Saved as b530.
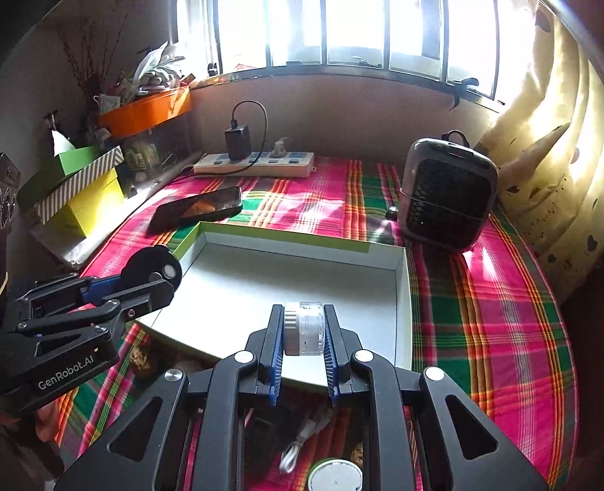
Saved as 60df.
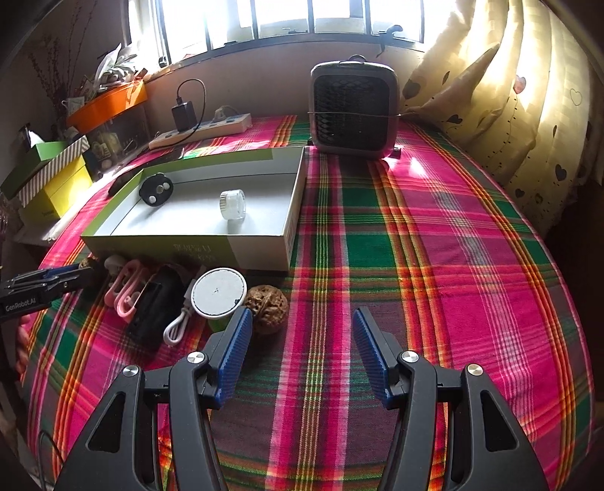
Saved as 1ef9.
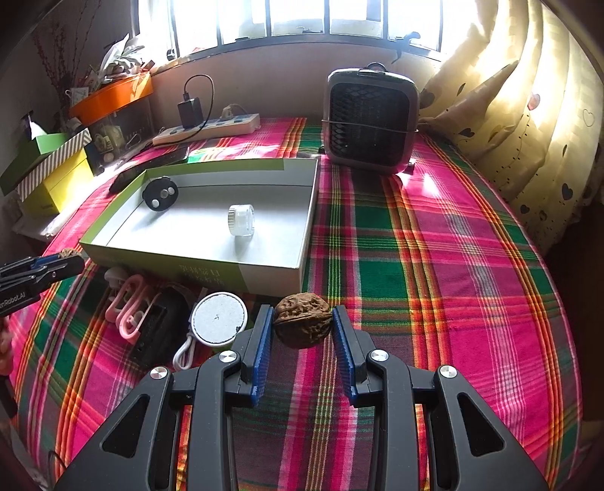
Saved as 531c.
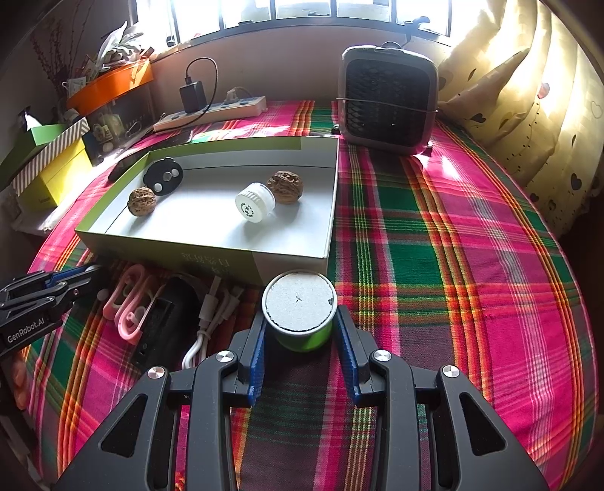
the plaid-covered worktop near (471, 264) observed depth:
146 millimeters
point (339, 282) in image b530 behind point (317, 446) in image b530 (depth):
110 millimeters
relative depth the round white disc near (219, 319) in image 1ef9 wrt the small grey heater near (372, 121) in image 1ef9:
-110 millimeters
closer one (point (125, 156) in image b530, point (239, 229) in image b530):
Point (239, 229) in image b530
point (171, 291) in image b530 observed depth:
137 millimeters
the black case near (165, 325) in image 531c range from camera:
108 millimeters
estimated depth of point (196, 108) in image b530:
523 millimeters
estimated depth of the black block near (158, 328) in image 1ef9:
126 millimeters
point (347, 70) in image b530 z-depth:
392 millimeters
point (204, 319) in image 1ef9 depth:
121 millimeters
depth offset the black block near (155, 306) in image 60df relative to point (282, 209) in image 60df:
-87 millimeters
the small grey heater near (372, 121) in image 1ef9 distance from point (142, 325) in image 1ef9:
297 millimeters
